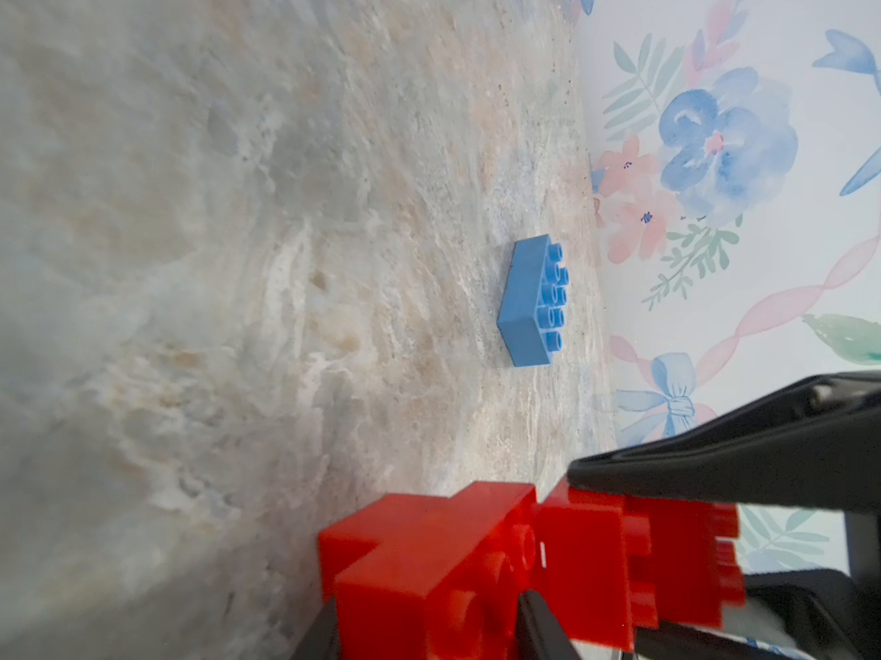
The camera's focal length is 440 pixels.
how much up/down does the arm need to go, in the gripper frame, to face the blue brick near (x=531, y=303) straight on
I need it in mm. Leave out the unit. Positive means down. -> -13
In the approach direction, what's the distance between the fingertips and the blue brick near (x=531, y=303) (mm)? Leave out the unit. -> 139
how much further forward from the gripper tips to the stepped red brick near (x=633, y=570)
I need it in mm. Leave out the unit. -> 13
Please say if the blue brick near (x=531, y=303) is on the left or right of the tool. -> right
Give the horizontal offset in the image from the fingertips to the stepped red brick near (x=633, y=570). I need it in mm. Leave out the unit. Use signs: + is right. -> 49
